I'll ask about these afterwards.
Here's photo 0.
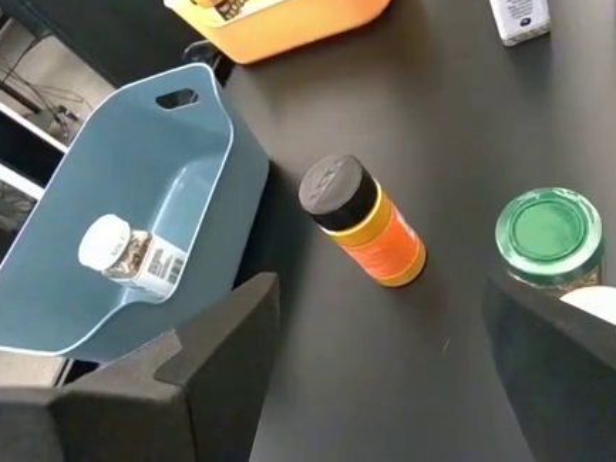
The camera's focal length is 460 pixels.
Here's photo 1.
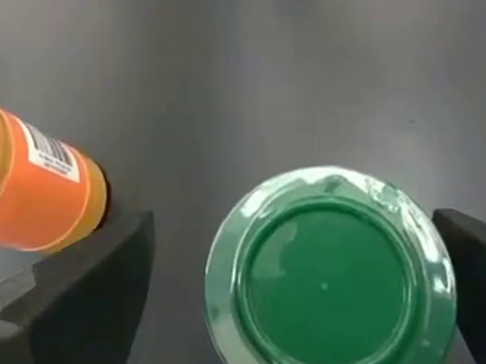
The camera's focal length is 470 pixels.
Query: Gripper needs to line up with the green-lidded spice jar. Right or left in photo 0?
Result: Right.
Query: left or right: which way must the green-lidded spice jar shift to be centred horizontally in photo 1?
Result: Left.
